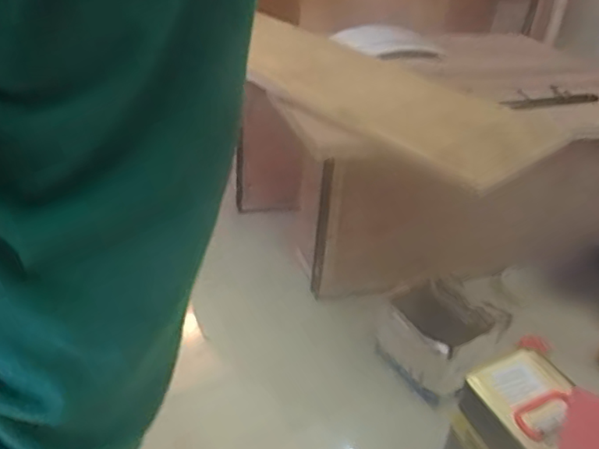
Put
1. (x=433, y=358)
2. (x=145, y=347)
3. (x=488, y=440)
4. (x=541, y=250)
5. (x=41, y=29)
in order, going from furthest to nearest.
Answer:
(x=541, y=250) > (x=433, y=358) > (x=488, y=440) > (x=145, y=347) > (x=41, y=29)

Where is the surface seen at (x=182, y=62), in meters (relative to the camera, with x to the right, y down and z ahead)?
(-0.045, -0.062, 0.228)

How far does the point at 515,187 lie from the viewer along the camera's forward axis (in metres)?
1.110

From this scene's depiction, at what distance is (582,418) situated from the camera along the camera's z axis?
476 mm

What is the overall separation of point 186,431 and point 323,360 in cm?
28.2

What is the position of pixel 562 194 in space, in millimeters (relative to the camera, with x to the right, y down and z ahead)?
(460, -52, 1035)

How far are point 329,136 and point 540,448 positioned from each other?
43.9 cm

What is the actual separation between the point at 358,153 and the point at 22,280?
536 mm

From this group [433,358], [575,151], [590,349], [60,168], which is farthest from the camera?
[575,151]

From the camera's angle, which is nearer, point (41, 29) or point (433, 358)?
point (41, 29)

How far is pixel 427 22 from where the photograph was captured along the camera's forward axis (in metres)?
1.378

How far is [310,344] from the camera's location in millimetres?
932

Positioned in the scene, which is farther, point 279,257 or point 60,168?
point 279,257

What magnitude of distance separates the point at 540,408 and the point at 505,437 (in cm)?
4.0

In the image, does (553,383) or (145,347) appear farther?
(553,383)

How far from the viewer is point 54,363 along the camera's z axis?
254 mm

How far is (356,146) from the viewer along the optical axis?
2.412ft

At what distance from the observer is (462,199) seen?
29.49 inches

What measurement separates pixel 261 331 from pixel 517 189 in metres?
0.542

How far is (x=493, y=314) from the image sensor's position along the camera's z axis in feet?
2.541

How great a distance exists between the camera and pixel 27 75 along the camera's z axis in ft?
0.674

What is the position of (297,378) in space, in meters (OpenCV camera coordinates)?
(-0.003, 0.237, 0.923)

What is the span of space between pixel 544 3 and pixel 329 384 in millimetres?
1446
